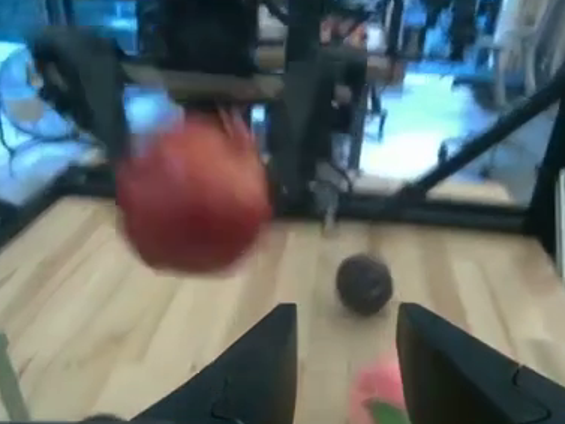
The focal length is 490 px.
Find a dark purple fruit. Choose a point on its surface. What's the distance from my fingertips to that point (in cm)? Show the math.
Where the fingertips would meet: at (355, 325), depth ≈ 11.0 cm
Dark purple fruit: at (364, 282), depth ≈ 53.9 cm
Forward = object depth - fingertip depth = 53.9 - 11.0 = 42.9 cm
Right of the fingertips ≈ 5.0 cm
Down from the fingertips ≈ 2.7 cm
Distance = √(forward² + right² + down²) = √(42.9² + 5.0² + 2.7²) = 43.3 cm
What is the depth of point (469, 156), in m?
0.69
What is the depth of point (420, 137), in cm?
378.6
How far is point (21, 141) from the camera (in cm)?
334.4
